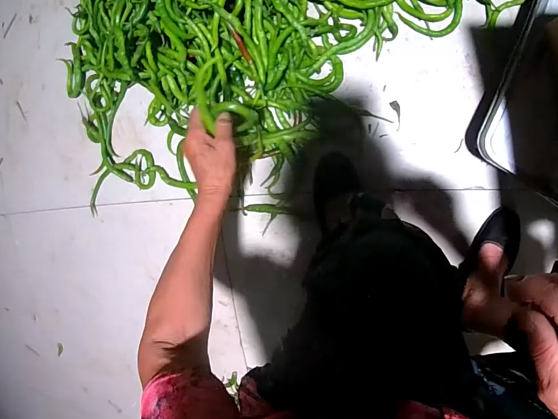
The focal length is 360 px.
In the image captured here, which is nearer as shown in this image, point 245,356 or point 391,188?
point 391,188

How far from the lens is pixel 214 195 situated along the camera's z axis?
44.8 centimetres

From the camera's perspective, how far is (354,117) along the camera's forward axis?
59.9cm

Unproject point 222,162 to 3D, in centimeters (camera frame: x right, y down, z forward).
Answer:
(-7.2, -5.9, 44.9)

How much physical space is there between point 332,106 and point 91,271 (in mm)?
745

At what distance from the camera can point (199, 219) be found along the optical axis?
1.448 feet

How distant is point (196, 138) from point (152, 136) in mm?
303

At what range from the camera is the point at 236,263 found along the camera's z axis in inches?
28.83

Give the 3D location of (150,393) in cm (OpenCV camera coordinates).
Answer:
(-13.0, 17.7, 30.3)

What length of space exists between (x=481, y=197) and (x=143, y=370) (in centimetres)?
61.2

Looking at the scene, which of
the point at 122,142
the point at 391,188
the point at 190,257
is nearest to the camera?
the point at 190,257

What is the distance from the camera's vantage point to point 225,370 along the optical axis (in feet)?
2.632

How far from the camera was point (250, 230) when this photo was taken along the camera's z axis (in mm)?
700

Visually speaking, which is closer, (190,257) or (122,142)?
(190,257)

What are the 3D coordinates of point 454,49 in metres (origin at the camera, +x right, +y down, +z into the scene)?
(0.300, -0.287, 0.530)

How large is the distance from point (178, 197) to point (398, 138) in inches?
17.75

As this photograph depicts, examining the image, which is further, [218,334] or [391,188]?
[218,334]

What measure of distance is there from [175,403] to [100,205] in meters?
0.645

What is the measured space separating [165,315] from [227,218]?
0.333 meters

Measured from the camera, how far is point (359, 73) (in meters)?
0.584

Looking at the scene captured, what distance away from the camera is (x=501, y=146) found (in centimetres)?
47.2

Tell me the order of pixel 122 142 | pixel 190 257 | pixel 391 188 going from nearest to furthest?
pixel 190 257 < pixel 391 188 < pixel 122 142

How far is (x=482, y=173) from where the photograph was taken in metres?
0.574
